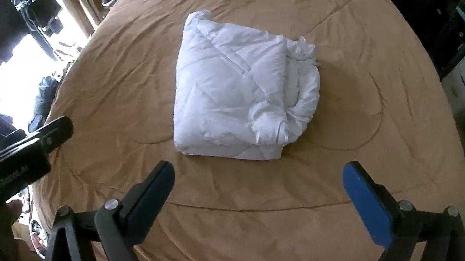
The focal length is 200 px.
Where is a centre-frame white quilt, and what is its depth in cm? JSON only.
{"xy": [240, 89], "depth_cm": 37.8}
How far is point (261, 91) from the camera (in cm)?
37.9
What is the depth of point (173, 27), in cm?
61.6
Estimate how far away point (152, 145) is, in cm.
42.5
